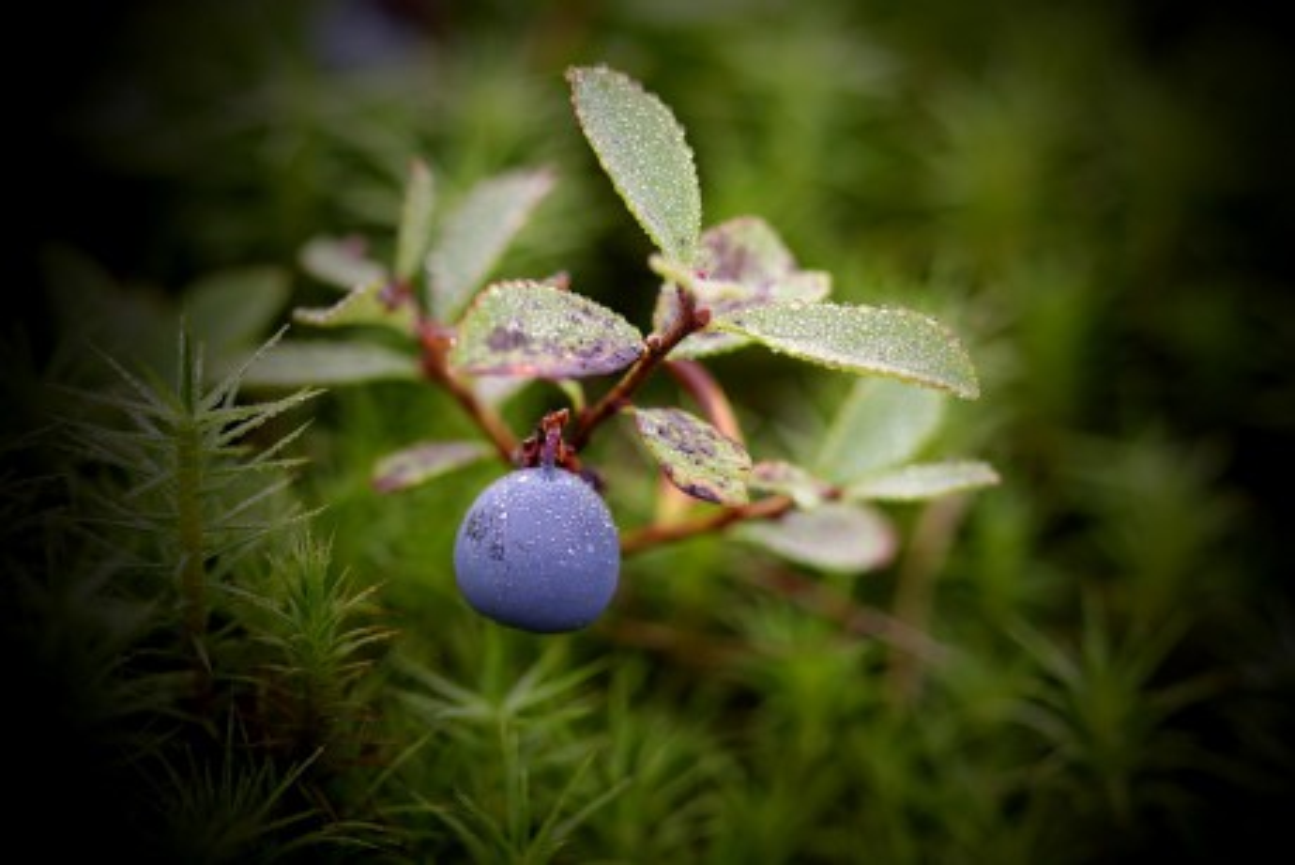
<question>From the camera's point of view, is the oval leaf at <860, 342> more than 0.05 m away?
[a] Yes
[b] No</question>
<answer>[a]</answer>
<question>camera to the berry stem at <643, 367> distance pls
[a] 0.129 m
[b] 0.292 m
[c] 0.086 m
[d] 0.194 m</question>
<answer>[c]</answer>
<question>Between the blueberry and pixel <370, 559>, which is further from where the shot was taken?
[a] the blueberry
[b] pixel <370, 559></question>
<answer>[b]</answer>
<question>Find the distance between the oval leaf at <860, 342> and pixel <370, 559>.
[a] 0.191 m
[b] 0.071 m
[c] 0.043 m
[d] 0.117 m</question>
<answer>[c]</answer>
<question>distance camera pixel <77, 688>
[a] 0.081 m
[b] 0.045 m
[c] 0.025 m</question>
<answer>[a]</answer>
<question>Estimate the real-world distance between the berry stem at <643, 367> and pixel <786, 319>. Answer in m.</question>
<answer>0.008 m</answer>
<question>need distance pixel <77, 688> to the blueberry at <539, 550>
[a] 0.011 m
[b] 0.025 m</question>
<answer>[b]</answer>
